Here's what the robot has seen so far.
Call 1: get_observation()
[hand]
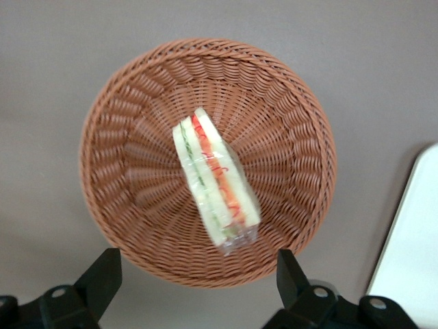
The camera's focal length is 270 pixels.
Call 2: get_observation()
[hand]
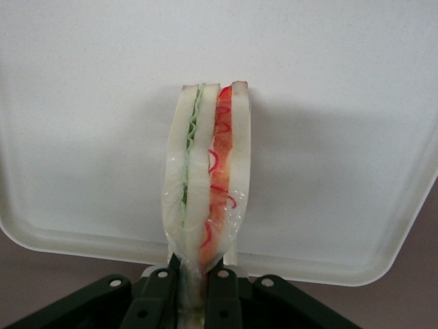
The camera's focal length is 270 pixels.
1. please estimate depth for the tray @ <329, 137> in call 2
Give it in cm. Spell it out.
twenty-two centimetres
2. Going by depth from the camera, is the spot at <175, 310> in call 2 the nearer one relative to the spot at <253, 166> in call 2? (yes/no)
yes
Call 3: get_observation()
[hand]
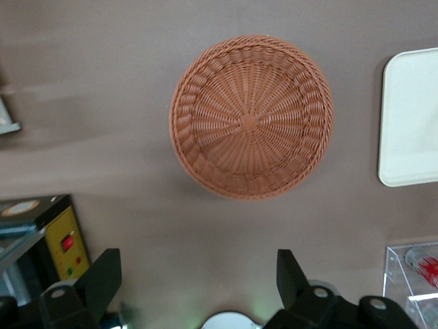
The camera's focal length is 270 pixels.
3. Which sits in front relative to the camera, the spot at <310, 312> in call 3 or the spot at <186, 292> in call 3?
the spot at <310, 312> in call 3
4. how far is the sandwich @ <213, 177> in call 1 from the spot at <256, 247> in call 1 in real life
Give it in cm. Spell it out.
fourteen centimetres
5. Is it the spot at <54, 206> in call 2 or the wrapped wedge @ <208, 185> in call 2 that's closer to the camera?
the wrapped wedge @ <208, 185> in call 2
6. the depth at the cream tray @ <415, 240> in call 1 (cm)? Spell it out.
thirty-seven centimetres
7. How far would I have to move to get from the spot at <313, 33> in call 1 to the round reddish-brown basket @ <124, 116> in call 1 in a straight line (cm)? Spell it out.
twenty-five centimetres
